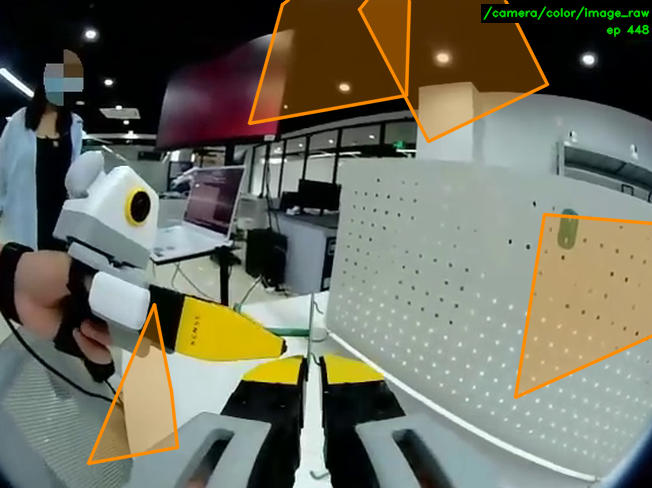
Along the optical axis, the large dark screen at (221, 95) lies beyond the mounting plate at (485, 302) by 0.33 meters.
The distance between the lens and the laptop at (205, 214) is 0.79 meters.
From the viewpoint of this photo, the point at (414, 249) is 0.36 meters away.
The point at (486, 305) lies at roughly 0.27 meters from the camera.
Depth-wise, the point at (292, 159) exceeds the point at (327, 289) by 3.06 meters.
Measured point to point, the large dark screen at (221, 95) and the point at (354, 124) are 4.11 meters apart.
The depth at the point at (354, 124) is 4.20 meters.
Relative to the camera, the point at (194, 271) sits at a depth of 2.64 meters.
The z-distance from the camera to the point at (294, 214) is 2.89 meters.
